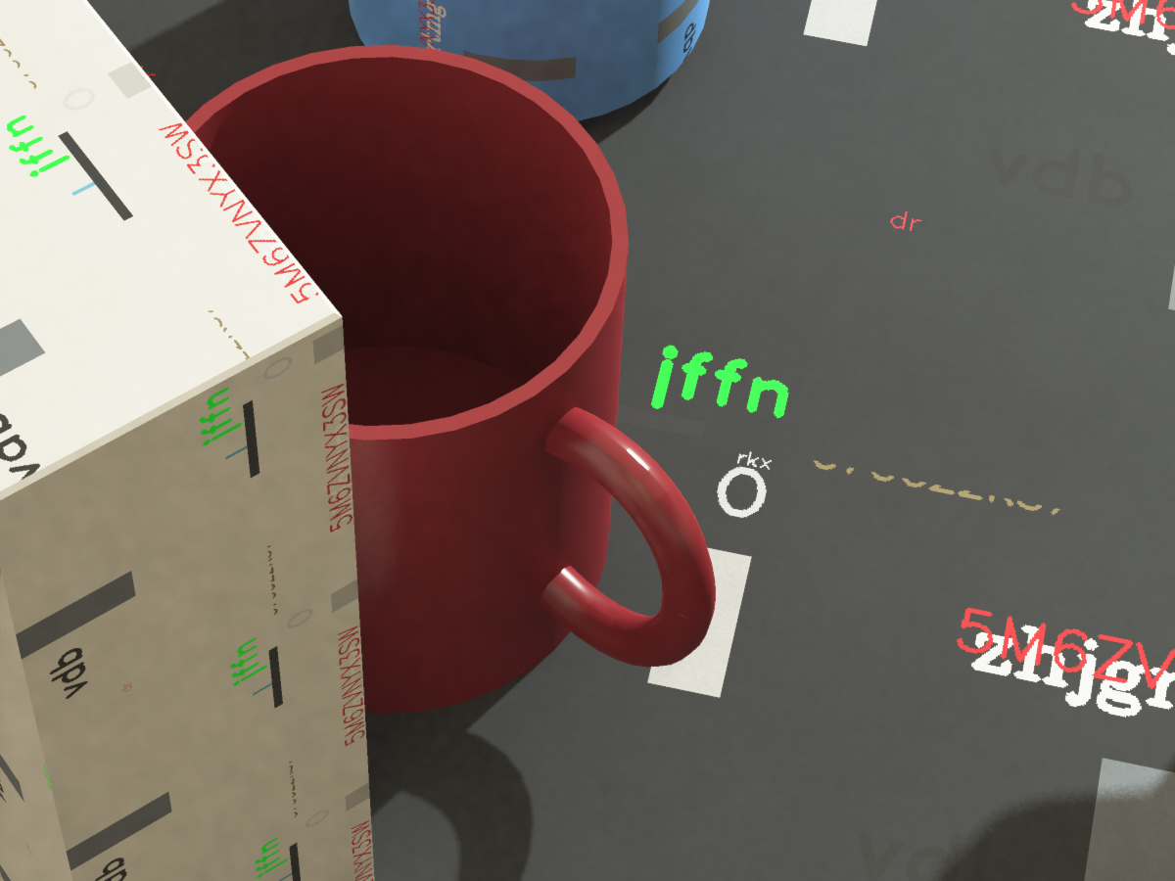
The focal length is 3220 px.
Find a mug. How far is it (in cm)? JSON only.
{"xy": [450, 320], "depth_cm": 68.3}
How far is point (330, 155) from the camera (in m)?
0.637
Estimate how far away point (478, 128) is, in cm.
62.7
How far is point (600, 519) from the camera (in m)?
0.644
